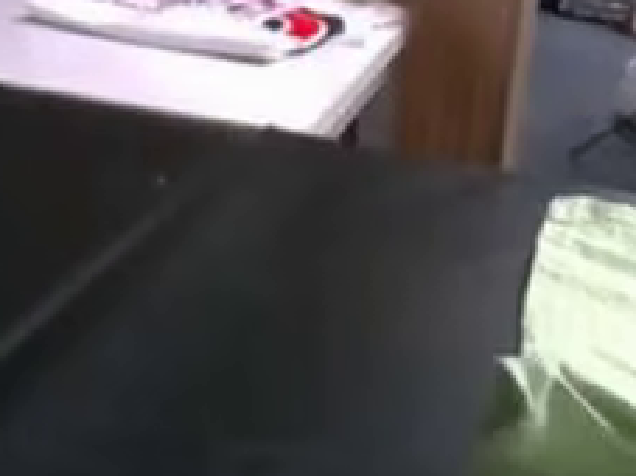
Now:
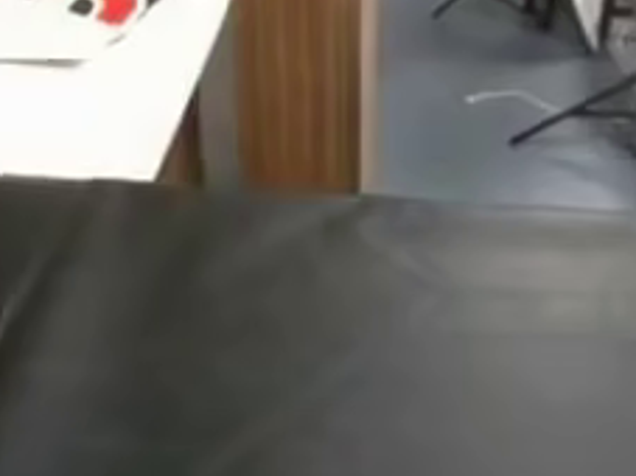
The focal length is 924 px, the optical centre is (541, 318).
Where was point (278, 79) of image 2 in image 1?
[429, 142]
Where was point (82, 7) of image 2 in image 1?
[274, 24]
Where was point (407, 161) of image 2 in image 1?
hidden
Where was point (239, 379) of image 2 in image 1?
[376, 262]
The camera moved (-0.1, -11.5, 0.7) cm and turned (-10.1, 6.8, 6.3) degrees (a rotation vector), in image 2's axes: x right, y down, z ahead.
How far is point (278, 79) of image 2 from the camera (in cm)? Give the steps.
Same point in image 1: (429, 142)
Lens distortion: small
Without the rotation = (429, 142) rotated by (10.1, -6.8, -6.3) degrees = (277, -20)
Shift in y = -20 - 79 = -99 px
Pixels from centre = -20 - 318 = -338 px
Depth = (focal length * move down - pixels from centre * move ahead) / shift = (924 * (-11.5) - (-338) * 0.7) / (-99) = (-10626 - (-236.6)) / (-99) = -10389.4 / (-99) = 104.9 cm
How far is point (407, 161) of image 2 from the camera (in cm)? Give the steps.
Same point in image 1: hidden, so can't triangulate
Depth ≈ 231.7 cm
